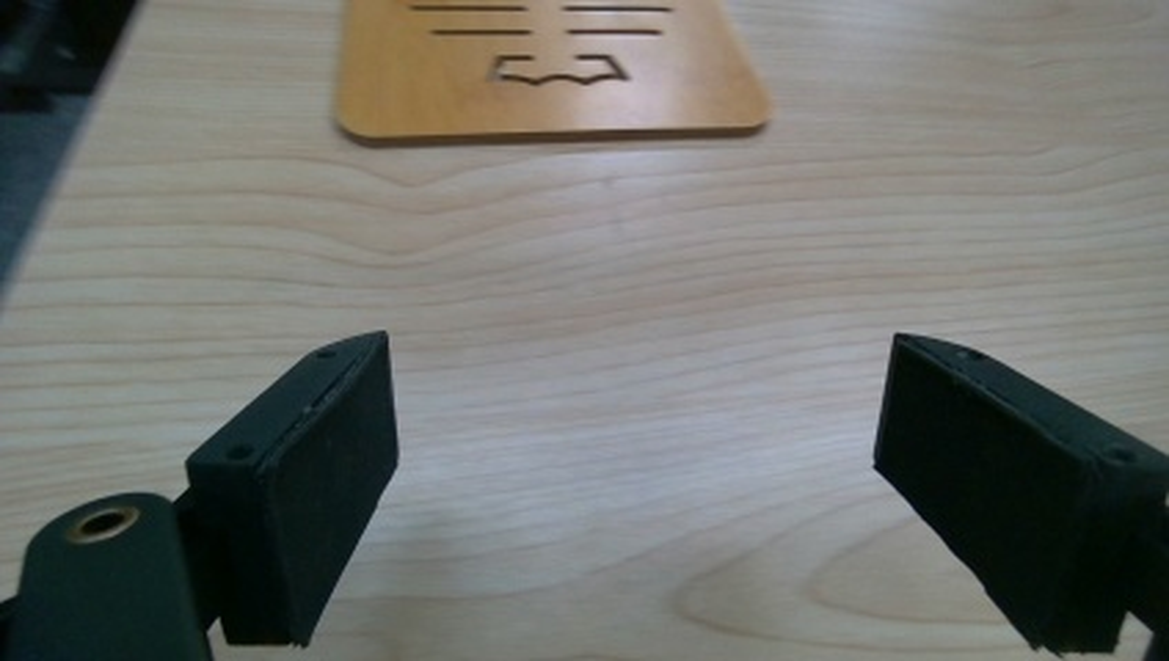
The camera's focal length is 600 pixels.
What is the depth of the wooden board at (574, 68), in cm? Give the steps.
Physical size ~ 13.7 cm
Endpoints: (343, 68), (748, 68)
Size in pixels = 748 - 343 = 405 px
Distance = focal length * physical size / size in pixels = 600 * 13.7 / 405 = 20.3 cm
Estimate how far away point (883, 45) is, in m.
0.24
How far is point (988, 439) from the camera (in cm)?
7.4
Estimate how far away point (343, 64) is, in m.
0.19
